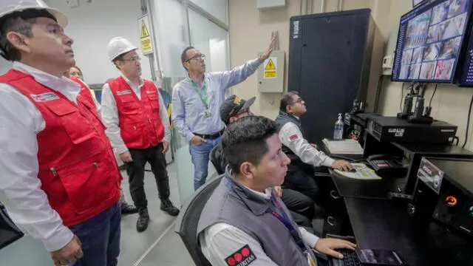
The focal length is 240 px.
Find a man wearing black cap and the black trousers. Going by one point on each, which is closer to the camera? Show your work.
Man wearing black cap: pixel (287, 195), depth ≈ 161.2 cm
Black trousers: pixel (140, 174), depth ≈ 190.2 cm
Compare the depths: 161.2 < 190.2
Answer: man wearing black cap
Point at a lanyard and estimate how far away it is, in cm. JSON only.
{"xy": [287, 225], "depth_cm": 102.3}
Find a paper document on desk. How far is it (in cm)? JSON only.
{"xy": [360, 173], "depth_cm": 151.0}
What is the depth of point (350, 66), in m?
2.252
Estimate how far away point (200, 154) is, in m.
2.042
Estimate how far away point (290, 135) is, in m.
1.758
